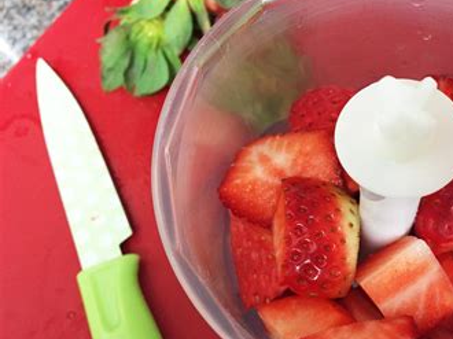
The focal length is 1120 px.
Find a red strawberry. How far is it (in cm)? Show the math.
Location: (273, 168)
Opposite edges: (221, 201), (331, 142)
Size in the image = sqrt((331 - 221)**2 + (201 - 142)**2) = 125 px
Physical size ~ 3.4 cm
Depth = focal length * physical size / size in the image = 1120 * 3.4 / 125 = 30.5 cm
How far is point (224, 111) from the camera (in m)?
0.315
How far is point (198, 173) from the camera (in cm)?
30.9
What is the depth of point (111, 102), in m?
0.355
